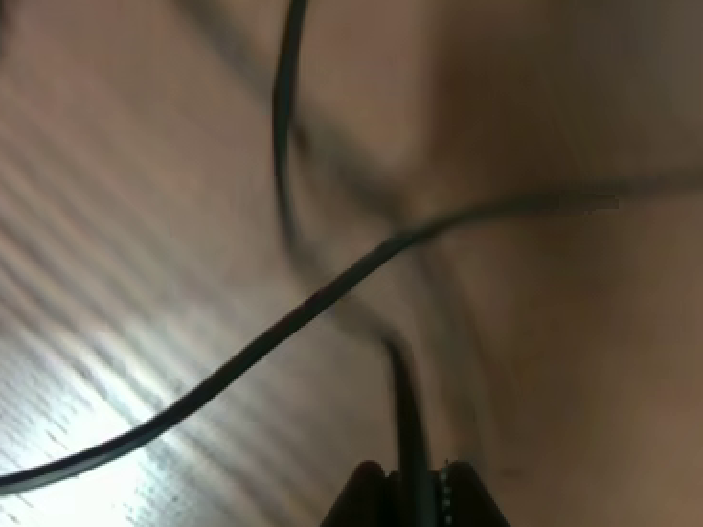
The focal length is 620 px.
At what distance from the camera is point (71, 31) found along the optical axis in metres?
0.214

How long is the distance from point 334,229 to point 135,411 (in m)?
0.096

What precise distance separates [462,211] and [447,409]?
76mm

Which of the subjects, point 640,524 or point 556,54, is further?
point 640,524

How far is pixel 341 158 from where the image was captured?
0.223 m

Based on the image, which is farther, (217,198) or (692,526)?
(692,526)

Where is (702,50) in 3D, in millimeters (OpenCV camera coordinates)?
(135, -82, 227)

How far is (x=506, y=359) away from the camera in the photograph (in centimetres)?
23.5

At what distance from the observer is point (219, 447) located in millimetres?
232

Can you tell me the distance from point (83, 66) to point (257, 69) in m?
0.056

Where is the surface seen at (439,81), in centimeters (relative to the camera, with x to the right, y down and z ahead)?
(3.2, -6.5, 22.3)

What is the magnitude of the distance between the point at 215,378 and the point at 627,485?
0.560 feet

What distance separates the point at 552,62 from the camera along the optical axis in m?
0.225

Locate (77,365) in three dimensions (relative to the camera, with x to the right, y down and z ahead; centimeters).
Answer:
(-9.4, 3.5, 22.5)

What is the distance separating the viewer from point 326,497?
9.31 inches

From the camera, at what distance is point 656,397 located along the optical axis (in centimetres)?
24.1

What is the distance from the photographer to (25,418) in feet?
0.741

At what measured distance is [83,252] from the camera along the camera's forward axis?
221mm

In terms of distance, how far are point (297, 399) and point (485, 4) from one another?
0.159m

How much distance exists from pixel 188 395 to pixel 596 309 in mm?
157

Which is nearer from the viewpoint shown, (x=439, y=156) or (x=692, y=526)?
(x=439, y=156)
